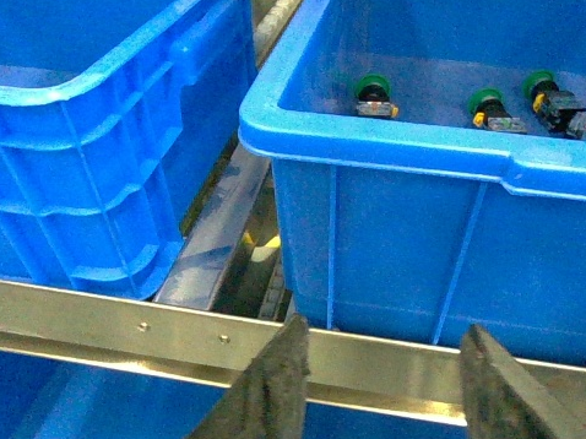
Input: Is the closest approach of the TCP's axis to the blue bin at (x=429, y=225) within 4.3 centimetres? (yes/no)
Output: No.
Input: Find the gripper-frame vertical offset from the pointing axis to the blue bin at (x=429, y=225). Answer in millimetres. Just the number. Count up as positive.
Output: -49
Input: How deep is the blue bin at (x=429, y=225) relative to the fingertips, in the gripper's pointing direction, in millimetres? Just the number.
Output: 125
